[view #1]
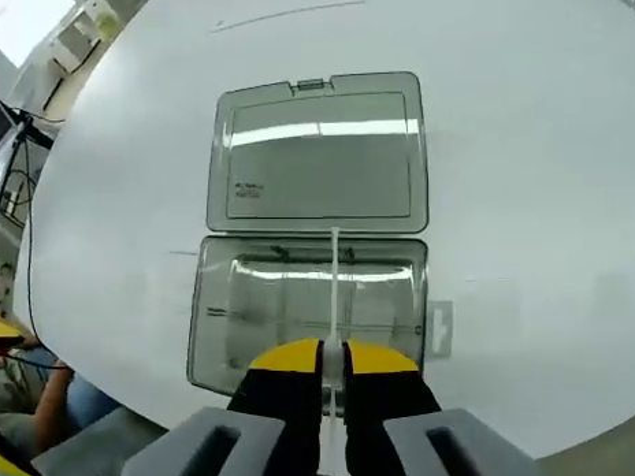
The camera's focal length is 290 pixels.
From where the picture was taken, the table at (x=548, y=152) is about 8.1 inches away.
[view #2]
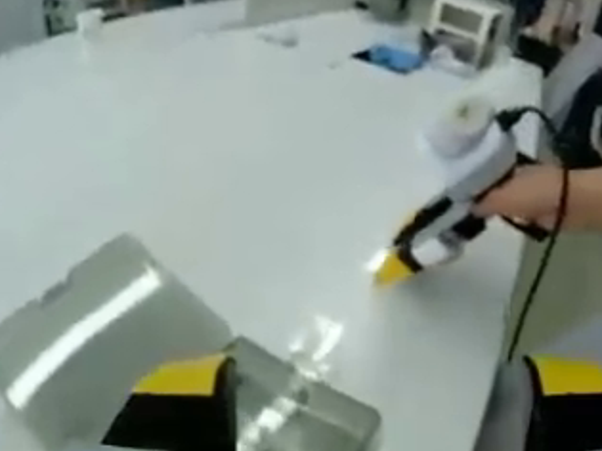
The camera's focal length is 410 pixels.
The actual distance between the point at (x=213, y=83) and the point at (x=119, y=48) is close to 12.9 inches.
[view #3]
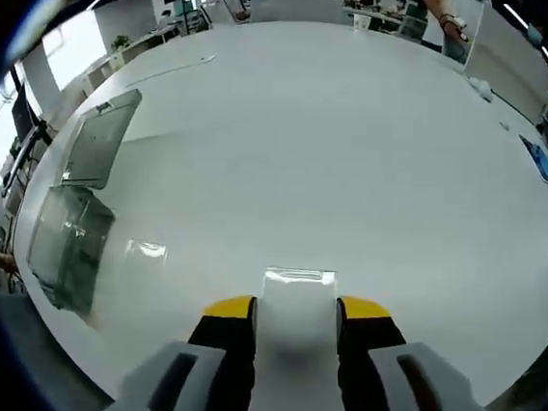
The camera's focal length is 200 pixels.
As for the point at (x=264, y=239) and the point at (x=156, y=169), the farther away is the point at (x=156, y=169).
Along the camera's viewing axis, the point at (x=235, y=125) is 8.4 inches out.
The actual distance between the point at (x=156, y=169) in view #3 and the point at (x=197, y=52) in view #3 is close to 19.1 inches.
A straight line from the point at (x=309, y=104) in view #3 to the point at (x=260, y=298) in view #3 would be 8.5 inches long.
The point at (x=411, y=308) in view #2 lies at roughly 14.9 inches from the camera.
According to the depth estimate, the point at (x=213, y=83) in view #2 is 28.8 inches from the camera.
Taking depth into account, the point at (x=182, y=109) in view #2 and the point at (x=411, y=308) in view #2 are 18.9 inches apart.
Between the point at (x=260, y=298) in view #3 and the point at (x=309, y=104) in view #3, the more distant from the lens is the point at (x=309, y=104) in view #3.
